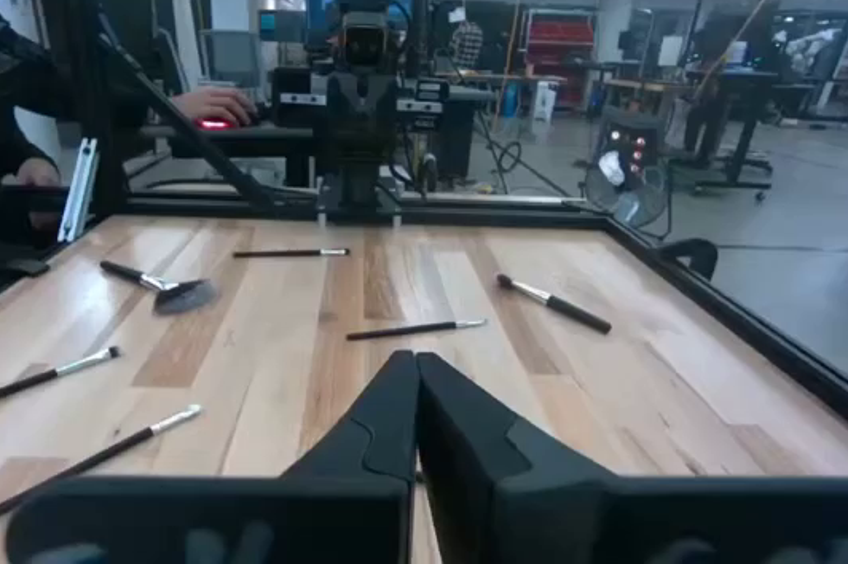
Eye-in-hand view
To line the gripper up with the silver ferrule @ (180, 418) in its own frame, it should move 13.9 cm left and 16.0 cm down.
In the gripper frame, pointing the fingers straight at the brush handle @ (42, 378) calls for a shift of 25.5 cm left and 15.0 cm down.
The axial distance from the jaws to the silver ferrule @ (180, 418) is 20.8 cm.
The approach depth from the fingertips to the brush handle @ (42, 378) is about 24.2 cm.
